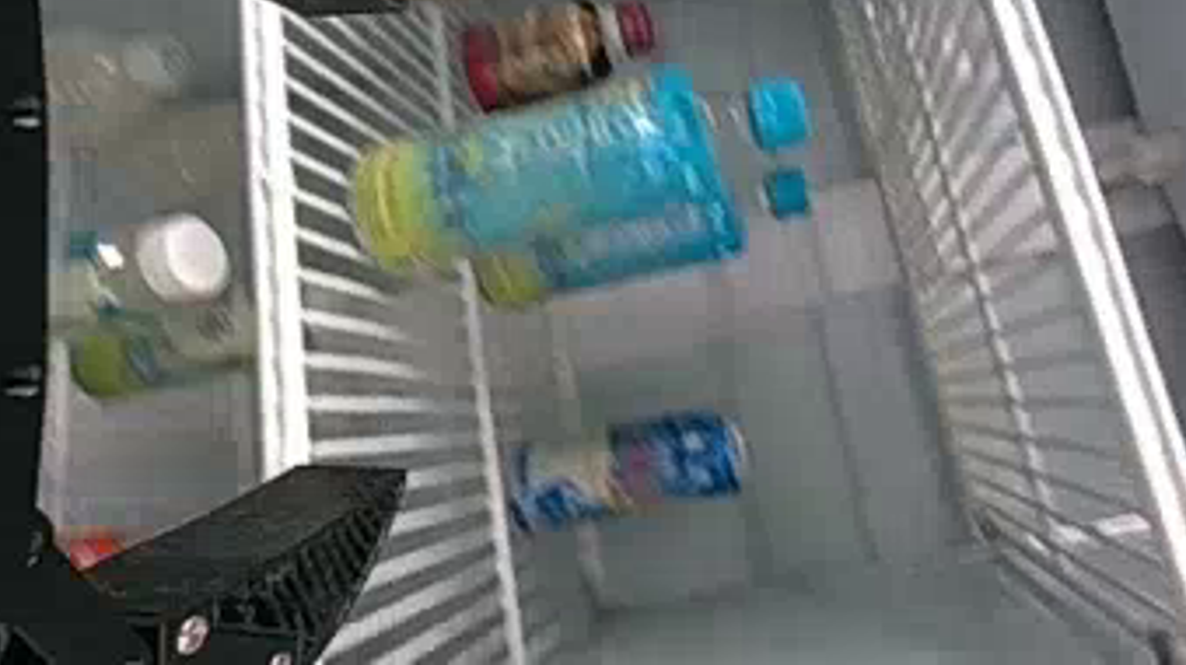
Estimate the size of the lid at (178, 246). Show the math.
True size ≈ 4.2 cm
Opposite edges: (171, 217), (192, 298)
Apparent size = √((192 - 171)² + (298 - 217)²) = 84 px
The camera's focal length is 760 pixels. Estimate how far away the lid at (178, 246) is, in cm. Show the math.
Depth = focal length × true size / apparent size = 760 × 4.2 / 84 = 38.0 cm
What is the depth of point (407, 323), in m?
0.376
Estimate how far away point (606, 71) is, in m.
0.514
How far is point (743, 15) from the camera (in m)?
0.636
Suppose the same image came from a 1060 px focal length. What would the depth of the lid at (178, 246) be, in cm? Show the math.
Depth = focal length × true size / apparent size = 1060 × 4.2 / 84 = 53.0 cm
